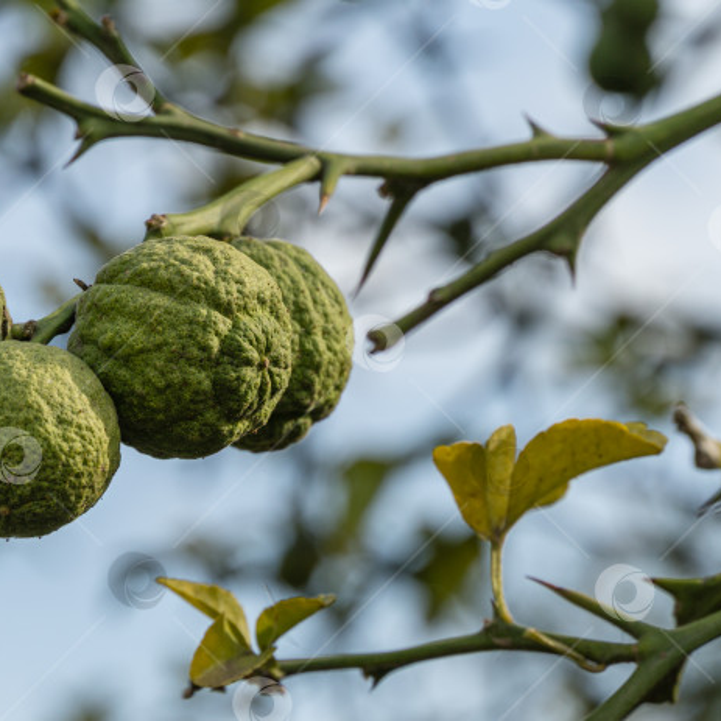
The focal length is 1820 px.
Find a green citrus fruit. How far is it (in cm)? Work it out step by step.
Position in the image: (186, 344)
Edge pixels: (133, 248), (237, 439)
Apparent size = √((237 - 133)² + (439 - 248)²) = 217 px
True size ≈ 4.1 cm
Depth = focal length · true size / apparent size = 1820 · 4.1 / 217 = 34.4 cm
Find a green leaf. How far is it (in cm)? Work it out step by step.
Position in the image: (534, 467)
Edge pixels: (452, 494), (661, 433)
Apparent size = √((661 - 452)² + (494 - 433)²) = 218 px
True size ≈ 4.4 cm
Depth = focal length · true size / apparent size = 1820 · 4.4 / 218 = 36.7 cm
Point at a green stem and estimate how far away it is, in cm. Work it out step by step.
Position in the image: (458, 648)
Edge pixels: (277, 664), (633, 645)
Apparent size = √((633 - 277)² + (664 - 645)²) = 357 px
True size ≈ 7.0 cm
Depth = focal length · true size / apparent size = 1820 · 7.0 / 357 = 35.7 cm
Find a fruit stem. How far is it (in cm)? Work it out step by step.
Position in the image: (235, 203)
Edge pixels: (147, 239), (323, 164)
Apparent size = √((323 - 147)² + (239 - 164)²) = 191 px
True size ≈ 3.8 cm
Depth = focal length · true size / apparent size = 1820 · 3.8 / 191 = 36.2 cm
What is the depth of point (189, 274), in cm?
33.9
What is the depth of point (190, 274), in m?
0.339
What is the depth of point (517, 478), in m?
0.375
